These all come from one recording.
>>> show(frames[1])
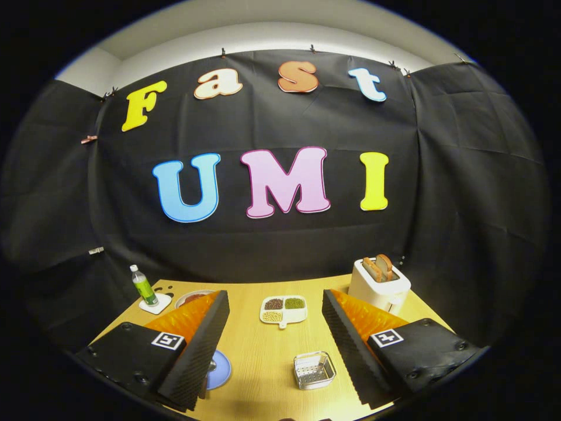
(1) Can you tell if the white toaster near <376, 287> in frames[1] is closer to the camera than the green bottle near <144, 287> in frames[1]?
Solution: yes
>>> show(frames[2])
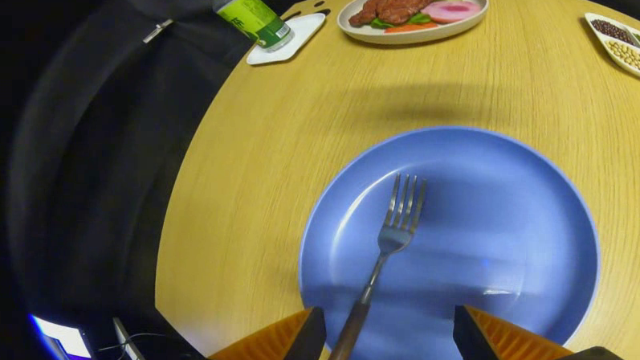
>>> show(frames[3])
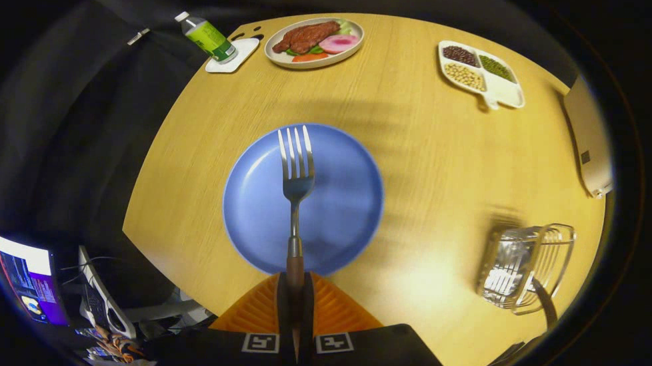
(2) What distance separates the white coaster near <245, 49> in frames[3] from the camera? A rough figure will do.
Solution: 414 mm
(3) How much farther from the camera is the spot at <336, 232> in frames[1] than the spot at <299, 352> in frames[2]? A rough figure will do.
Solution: 733 mm
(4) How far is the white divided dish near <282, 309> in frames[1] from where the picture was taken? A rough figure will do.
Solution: 569 mm
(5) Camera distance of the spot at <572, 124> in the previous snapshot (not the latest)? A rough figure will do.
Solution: 135 mm
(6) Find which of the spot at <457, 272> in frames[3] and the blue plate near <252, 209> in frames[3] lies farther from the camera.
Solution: the blue plate near <252, 209> in frames[3]
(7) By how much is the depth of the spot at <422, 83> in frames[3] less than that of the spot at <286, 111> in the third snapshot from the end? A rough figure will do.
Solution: 447 mm
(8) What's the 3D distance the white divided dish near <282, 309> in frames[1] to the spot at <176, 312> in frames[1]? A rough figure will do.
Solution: 572 mm
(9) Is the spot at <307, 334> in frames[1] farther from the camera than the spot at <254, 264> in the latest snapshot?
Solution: yes
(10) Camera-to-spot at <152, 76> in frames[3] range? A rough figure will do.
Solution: 554 mm
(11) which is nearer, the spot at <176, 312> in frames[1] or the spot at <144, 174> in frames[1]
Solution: the spot at <176, 312> in frames[1]
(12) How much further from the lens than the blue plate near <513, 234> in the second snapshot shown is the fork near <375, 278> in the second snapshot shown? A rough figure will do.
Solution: 38 mm
